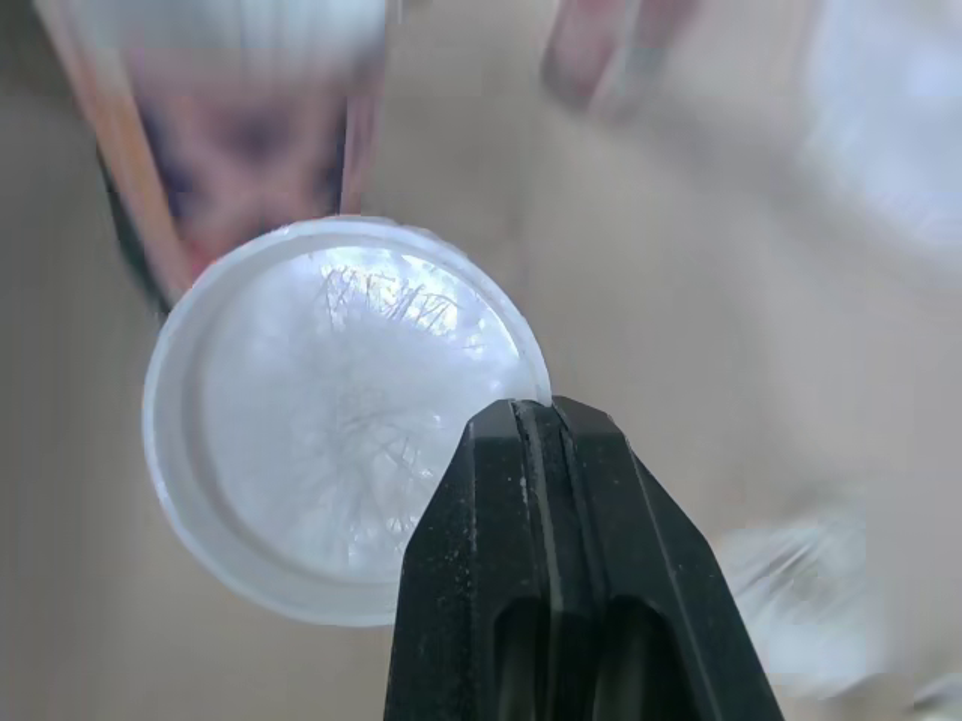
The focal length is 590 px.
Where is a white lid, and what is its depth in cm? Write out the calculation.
Location: (325, 364)
Endpoints: (209, 566), (443, 242)
Span in pixels = √((443 − 209)² + (566 − 242)²) = 400 px
True span ≈ 7.0 cm
Distance from the camera = focal length × true span / span in pixels = 590 × 7.0 / 400 = 10.3 cm
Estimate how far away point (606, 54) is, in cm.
30.9
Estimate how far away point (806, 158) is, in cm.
37.5
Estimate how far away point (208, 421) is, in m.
0.10
